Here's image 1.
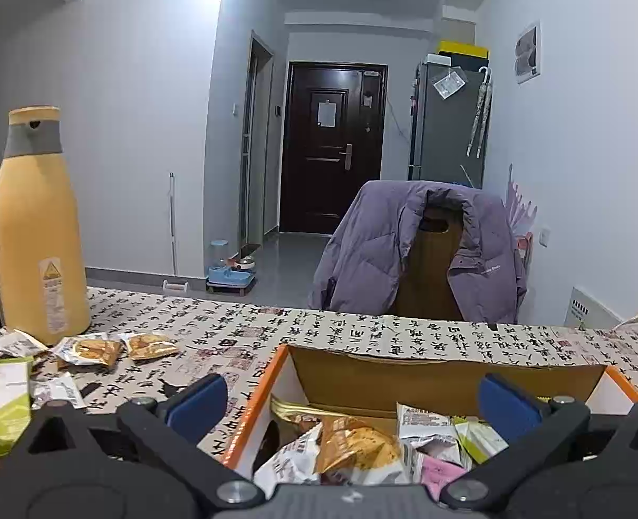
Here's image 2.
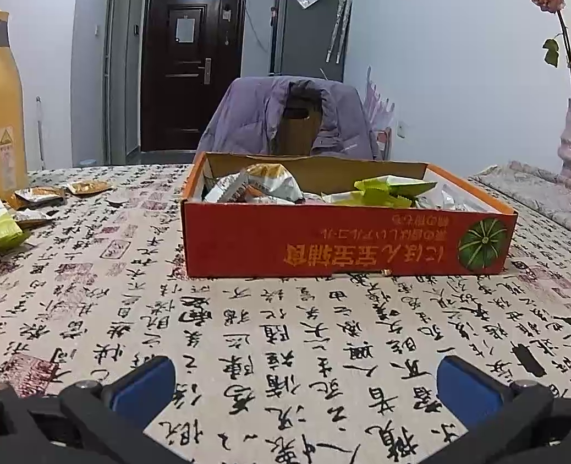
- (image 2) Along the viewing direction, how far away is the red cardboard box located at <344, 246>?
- about 36.1 cm
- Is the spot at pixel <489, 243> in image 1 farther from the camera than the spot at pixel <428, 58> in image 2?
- no
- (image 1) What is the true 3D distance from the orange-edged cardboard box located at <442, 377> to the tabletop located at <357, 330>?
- about 22.7 cm
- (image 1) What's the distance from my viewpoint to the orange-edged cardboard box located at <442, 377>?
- about 33.5 cm
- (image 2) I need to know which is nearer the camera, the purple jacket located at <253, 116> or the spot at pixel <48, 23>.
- the purple jacket located at <253, 116>
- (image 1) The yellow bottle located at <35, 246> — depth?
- about 40.2 cm
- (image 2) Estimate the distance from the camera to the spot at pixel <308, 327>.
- about 29.8 cm
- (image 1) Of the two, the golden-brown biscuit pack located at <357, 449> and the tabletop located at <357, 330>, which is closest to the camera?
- the golden-brown biscuit pack
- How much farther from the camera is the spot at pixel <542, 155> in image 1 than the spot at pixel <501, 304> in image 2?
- 137.8 cm
